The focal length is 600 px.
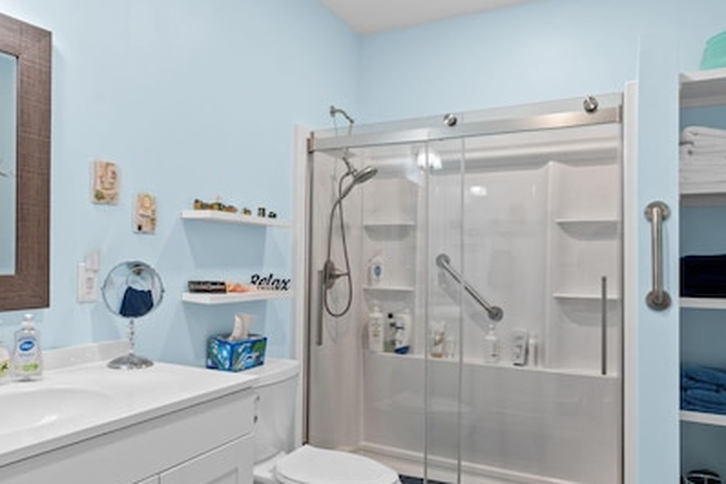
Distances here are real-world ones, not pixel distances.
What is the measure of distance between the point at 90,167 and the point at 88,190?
8cm

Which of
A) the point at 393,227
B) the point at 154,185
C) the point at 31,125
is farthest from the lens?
the point at 393,227

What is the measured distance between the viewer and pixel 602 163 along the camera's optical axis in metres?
2.57

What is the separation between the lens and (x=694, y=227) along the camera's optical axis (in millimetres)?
2898

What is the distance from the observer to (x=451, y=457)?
281cm

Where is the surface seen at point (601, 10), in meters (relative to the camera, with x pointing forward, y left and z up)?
(3.16, -1.14, 1.13)

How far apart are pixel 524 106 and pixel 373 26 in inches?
49.8

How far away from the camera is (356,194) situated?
302 cm

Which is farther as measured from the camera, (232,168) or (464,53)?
(464,53)

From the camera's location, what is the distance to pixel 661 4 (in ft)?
10.0

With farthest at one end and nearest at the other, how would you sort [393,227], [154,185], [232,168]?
[393,227] > [232,168] > [154,185]

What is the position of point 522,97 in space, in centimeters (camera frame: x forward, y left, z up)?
(329, -81, 74)

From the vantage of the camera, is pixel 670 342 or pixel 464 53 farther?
pixel 464 53

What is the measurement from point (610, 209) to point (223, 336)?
1630mm

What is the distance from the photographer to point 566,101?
2566 millimetres

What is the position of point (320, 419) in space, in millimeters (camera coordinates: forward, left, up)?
(3052, 226, -907)

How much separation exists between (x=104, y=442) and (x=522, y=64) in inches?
112

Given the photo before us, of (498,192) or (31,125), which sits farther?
(498,192)

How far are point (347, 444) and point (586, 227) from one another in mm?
1521

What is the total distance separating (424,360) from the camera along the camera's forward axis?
2896 mm

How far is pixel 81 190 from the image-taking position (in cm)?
176

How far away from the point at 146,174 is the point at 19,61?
546 millimetres

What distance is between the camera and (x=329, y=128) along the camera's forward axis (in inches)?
129
